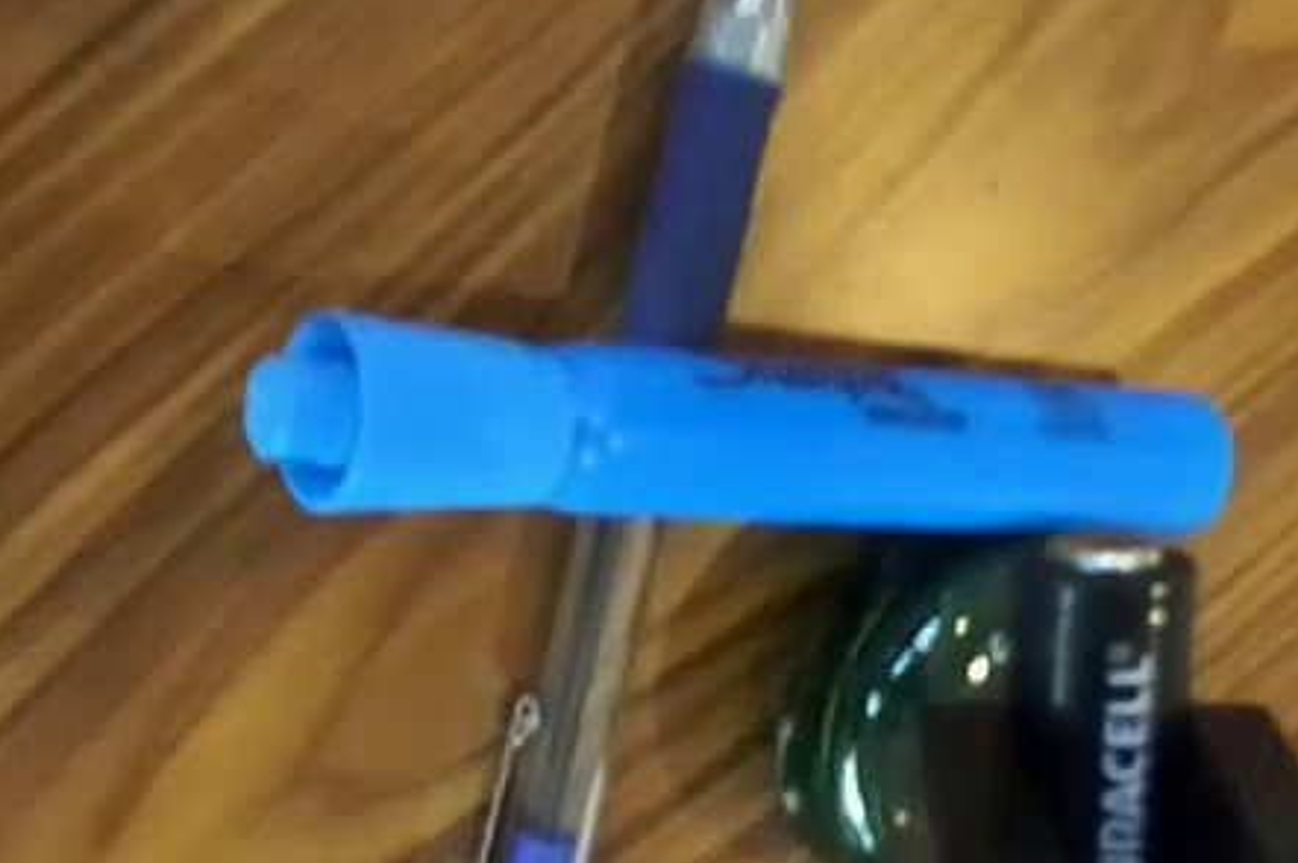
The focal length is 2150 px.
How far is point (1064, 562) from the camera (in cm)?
16.0
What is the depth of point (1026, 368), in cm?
26.9
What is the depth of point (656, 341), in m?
0.24
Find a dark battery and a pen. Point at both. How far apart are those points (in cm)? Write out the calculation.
Dark battery: pixel (1105, 585), depth ≈ 15.9 cm
Pen: pixel (541, 799), depth ≈ 24.8 cm
Offset across the image ≈ 5.4 cm
Depth offset = 24.8 − 15.9 = 8.9 cm
Distance = √(offset across the image² + depth offset²) = √(5.4² + 8.9²) = 10.4 cm
